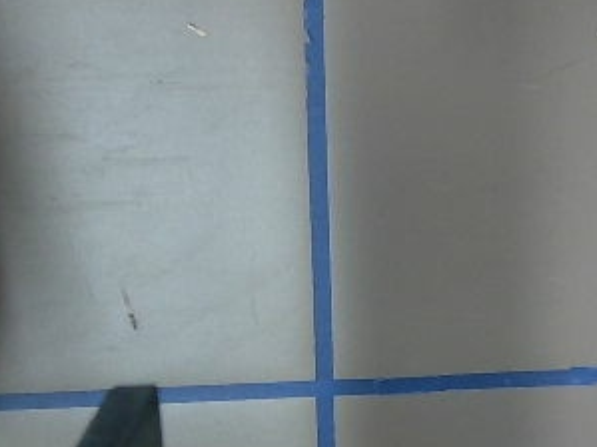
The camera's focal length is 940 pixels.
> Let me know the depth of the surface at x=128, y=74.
About 467 millimeters.
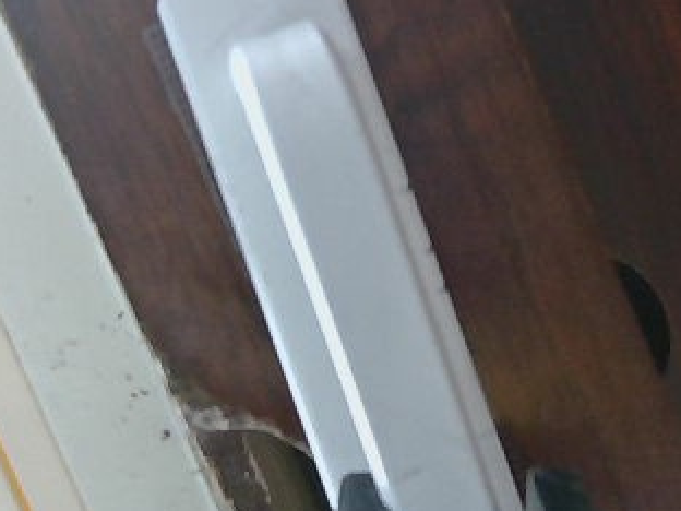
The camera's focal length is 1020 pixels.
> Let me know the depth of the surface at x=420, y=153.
About 177 millimeters.
